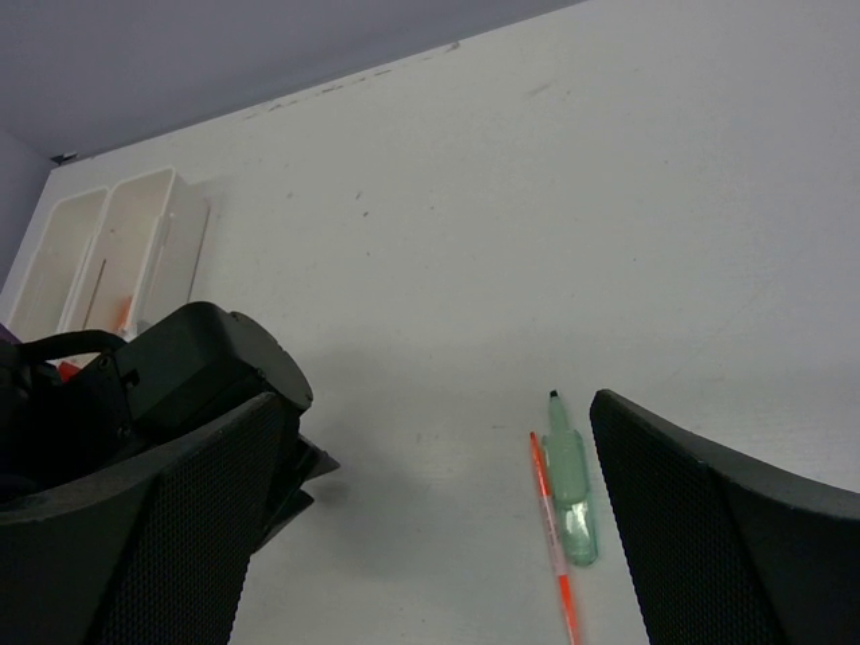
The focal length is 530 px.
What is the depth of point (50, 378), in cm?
22.1
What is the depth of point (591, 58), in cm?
49.0
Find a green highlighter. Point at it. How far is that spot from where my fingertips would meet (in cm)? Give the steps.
Where the fingertips would meet: at (435, 394), depth: about 14.9 cm
Green highlighter: at (562, 444), depth: about 35.2 cm
Forward = object depth - fingertip depth = 35.2 - 14.9 = 20.3 cm
Right of the fingertips: about 8.2 cm
Down from the fingertips: about 5.8 cm
Distance = sqrt(forward^2 + right^2 + down^2) = sqrt(20.3^2 + 8.2^2 + 5.8^2) = 22.6 cm
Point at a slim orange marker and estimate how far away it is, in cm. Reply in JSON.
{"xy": [556, 554], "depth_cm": 33.5}
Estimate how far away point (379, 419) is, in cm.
42.4
